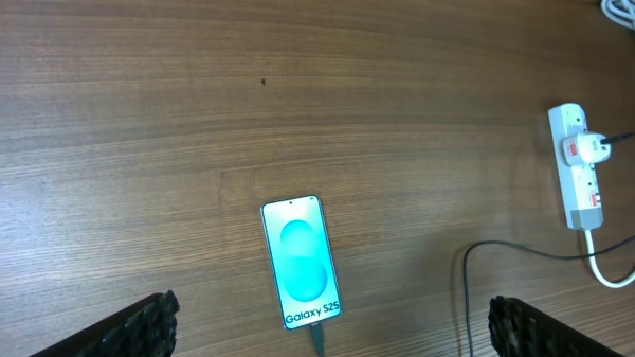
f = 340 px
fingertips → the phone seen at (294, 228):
12 inches
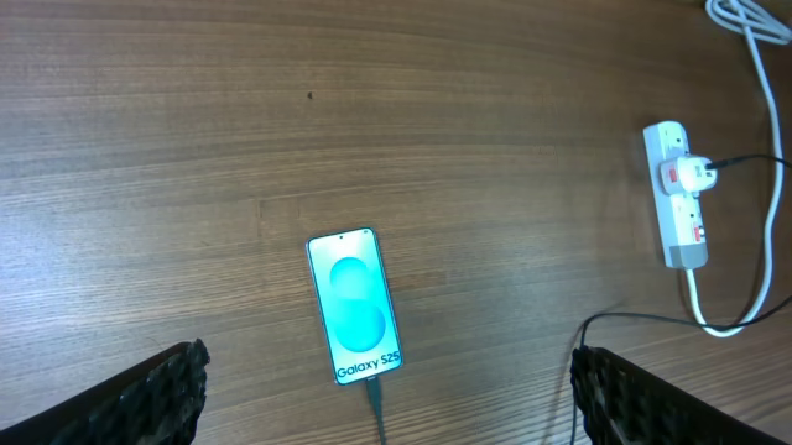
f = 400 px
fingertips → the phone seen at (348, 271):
12 inches
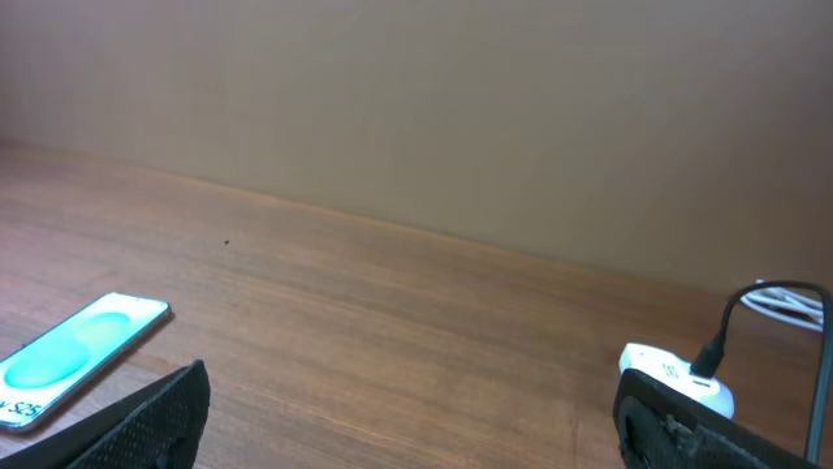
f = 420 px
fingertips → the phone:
14 inches
